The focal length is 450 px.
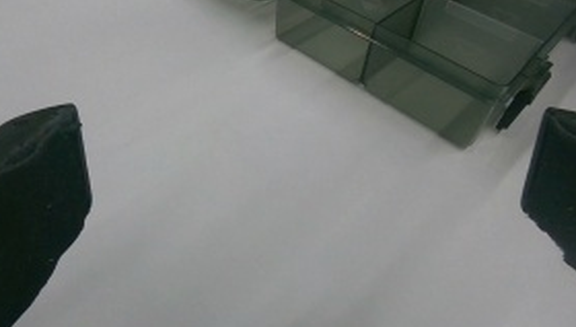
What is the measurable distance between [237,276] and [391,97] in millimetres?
121

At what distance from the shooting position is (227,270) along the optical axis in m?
0.17

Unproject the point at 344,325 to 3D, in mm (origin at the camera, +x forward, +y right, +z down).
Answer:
(156, 19, 56)

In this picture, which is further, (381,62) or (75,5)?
(75,5)

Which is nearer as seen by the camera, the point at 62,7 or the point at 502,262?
the point at 502,262

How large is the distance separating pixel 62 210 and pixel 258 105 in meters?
0.16

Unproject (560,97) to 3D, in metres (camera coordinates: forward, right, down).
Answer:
(0.250, 0.151, -0.037)

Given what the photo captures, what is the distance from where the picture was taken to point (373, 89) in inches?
9.14

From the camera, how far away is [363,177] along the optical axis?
0.656 ft

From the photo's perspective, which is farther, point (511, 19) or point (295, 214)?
point (511, 19)

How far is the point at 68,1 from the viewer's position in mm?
269

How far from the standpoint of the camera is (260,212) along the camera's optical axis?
0.599 feet

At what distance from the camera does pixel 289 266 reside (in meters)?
0.17

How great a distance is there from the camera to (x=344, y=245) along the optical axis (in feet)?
0.58

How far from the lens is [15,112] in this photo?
20.6cm

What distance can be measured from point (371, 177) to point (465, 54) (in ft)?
0.31

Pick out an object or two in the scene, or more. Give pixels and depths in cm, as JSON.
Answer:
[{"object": "organizer box", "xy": [455, 38], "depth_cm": 23.5}]

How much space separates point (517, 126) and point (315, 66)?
10.9cm
